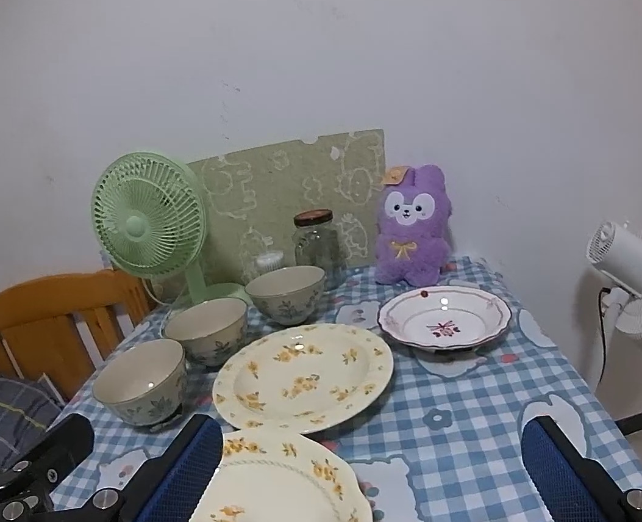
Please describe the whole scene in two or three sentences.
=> A table covered with a blue and white checked cloth holds several floral plates and bowls, along with a green fan, a glass jar with a dark lid and a purple plush toy. A green patterned panel leans against the pale wall behind them, and a wooden chair stands to the left. Dark gripper fingers with blue pads reach in from the bottom corners, and part of a white device is visible at the right edge.
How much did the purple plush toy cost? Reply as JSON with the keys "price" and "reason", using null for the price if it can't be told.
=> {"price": null, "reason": "The photo doesn't show what the plush toy cost, so I can't tell."}
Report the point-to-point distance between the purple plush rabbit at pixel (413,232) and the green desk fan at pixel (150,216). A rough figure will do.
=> 43 cm.
